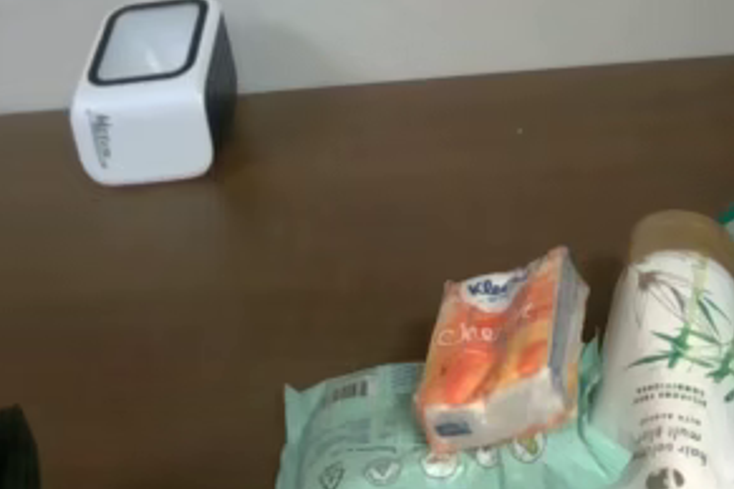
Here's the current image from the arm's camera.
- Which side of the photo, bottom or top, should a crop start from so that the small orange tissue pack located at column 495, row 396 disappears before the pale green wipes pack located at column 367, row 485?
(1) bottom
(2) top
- 2
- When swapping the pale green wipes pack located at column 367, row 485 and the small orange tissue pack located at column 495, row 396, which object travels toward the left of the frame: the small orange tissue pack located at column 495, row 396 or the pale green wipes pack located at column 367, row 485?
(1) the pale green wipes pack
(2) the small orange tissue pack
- 2
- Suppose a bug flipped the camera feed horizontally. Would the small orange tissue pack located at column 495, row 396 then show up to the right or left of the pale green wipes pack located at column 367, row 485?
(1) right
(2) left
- 2
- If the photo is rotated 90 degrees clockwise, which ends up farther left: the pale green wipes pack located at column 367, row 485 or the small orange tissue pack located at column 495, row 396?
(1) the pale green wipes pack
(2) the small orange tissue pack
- 1
